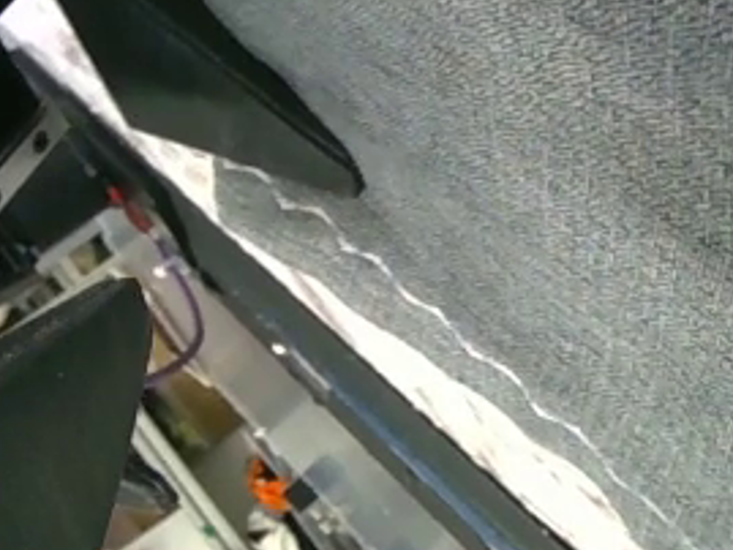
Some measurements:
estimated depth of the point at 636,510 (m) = 0.264
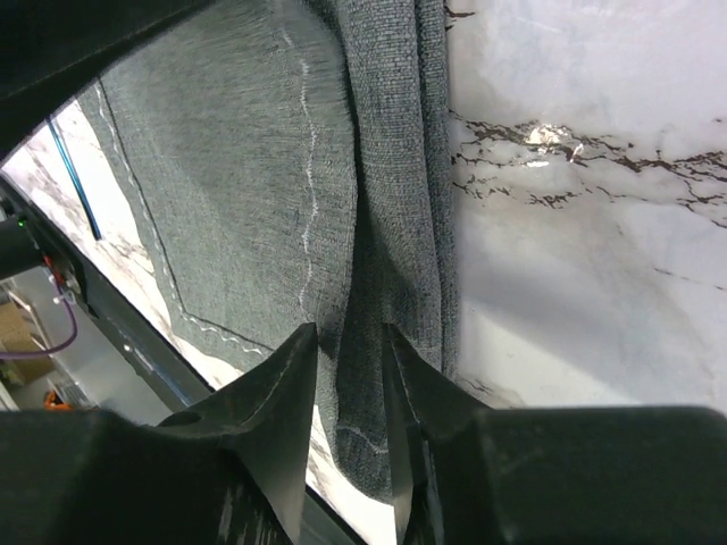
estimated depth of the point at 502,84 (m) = 0.118
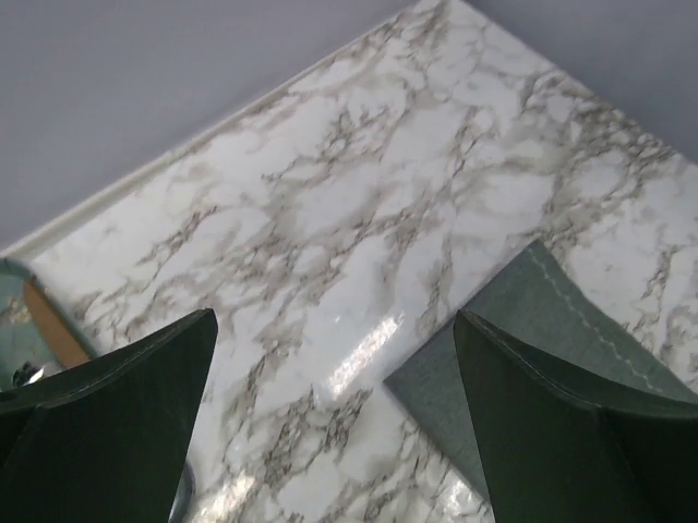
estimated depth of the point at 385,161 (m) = 0.526
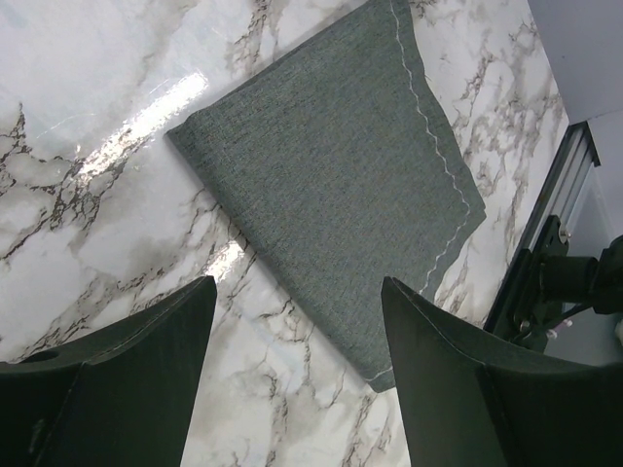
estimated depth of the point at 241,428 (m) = 0.250
